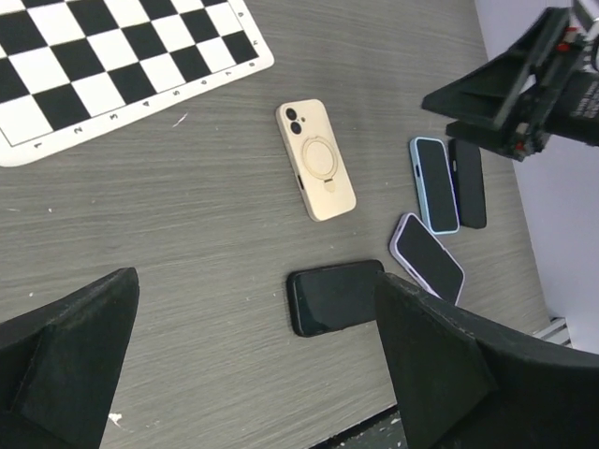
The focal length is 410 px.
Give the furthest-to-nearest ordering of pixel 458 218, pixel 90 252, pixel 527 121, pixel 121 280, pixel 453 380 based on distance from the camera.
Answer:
pixel 458 218 → pixel 527 121 → pixel 90 252 → pixel 121 280 → pixel 453 380

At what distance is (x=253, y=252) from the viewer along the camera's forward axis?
44.5cm

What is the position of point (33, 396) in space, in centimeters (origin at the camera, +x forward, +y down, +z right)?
(7.4, 3.4, -5.3)

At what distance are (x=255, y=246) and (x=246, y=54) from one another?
0.233 metres

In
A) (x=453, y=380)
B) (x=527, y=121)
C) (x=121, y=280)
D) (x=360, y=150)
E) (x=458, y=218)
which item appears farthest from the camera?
(x=458, y=218)

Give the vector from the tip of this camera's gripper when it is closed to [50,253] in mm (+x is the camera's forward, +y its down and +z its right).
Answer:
(177, 6, -196)

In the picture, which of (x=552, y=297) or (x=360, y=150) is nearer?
(x=360, y=150)

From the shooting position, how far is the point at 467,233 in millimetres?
692

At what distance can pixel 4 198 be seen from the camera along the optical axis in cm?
31.1

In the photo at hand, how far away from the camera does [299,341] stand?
46.1cm

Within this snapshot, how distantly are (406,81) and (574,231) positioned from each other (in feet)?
1.389

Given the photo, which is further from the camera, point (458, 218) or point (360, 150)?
point (458, 218)

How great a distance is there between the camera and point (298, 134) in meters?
0.498

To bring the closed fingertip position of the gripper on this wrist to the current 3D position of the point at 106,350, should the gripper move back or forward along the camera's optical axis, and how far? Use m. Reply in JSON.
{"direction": "back", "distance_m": 0.037}

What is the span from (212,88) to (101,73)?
120 mm

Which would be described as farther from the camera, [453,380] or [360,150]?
[360,150]

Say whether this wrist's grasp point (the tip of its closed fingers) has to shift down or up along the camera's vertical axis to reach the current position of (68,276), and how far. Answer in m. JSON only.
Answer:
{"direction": "down", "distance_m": 0.026}

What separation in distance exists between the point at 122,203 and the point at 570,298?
0.824 meters

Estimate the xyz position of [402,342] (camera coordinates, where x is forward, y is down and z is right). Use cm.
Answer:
(11.8, 3.4, 2.9)

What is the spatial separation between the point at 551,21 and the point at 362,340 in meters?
0.377

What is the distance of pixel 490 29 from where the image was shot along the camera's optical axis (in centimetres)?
85.0

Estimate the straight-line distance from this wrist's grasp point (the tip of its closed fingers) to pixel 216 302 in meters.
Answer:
0.276

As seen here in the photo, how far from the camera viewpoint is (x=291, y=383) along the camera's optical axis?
44.5cm

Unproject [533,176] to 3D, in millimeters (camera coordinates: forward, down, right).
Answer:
(820, -93, 448)

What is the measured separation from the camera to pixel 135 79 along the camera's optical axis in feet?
1.295

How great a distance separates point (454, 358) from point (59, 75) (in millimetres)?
402

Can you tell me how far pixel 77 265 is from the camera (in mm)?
337
